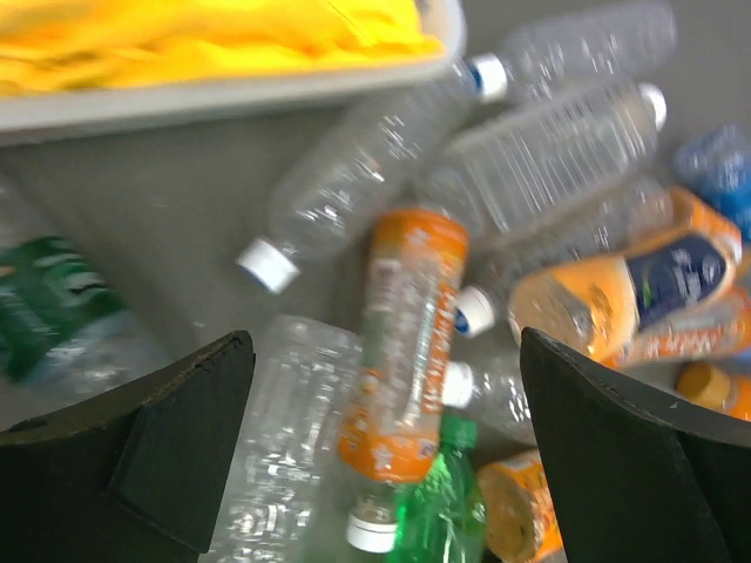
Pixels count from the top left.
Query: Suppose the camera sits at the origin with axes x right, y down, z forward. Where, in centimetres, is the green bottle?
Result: (3.8, 14.7, 28.8)
